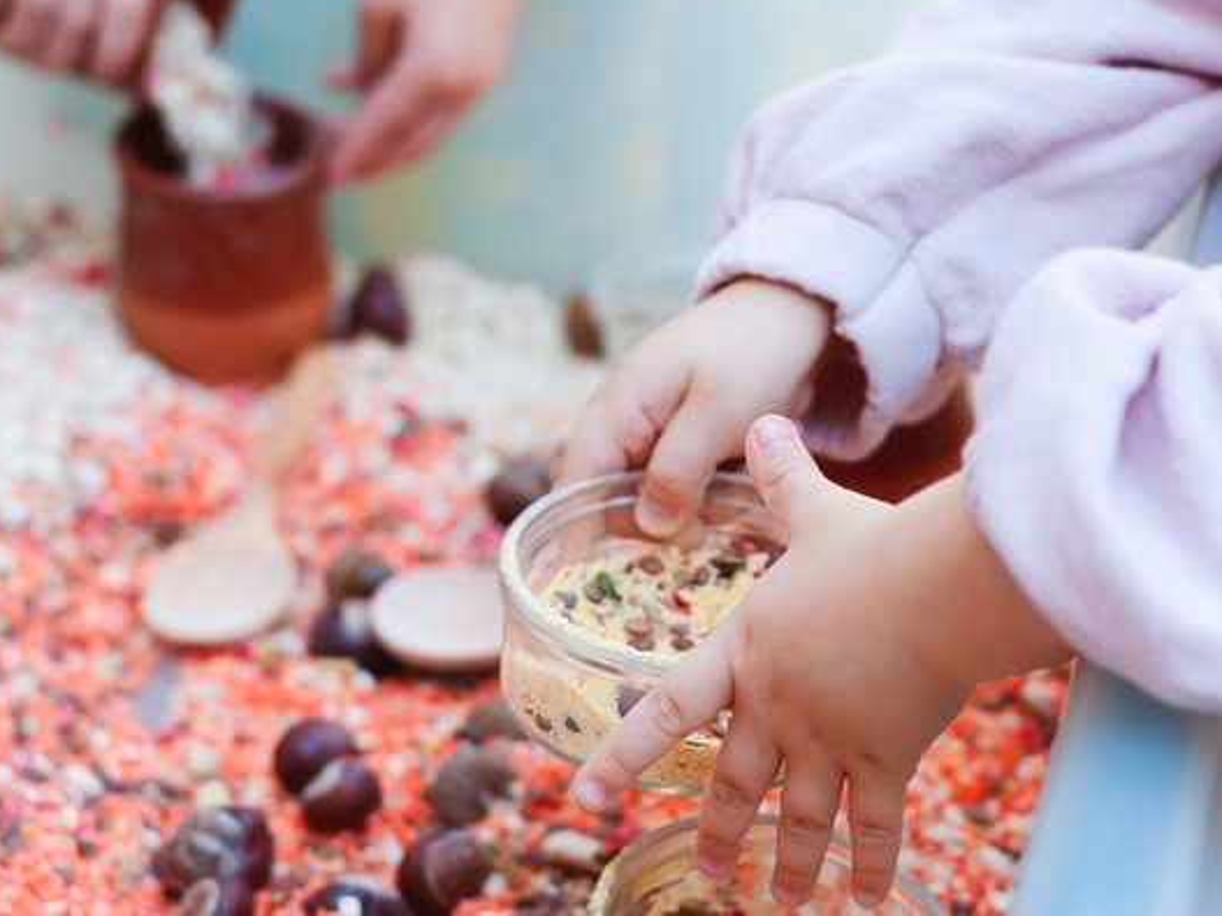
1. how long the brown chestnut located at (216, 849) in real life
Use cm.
about 3.4cm
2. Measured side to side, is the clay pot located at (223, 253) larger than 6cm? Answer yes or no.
yes
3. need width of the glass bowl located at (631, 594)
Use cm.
about 8.6cm
